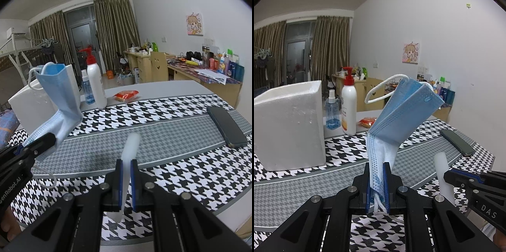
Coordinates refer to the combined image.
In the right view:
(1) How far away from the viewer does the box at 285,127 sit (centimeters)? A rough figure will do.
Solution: 16 cm.
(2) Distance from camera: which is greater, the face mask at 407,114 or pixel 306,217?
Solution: The face mask at 407,114.
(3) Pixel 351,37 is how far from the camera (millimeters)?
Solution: 2869 mm.
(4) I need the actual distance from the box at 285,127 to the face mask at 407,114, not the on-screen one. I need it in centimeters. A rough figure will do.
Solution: 20 cm.
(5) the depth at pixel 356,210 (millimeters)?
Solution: 58 mm.
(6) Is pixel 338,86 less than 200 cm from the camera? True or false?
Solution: False.
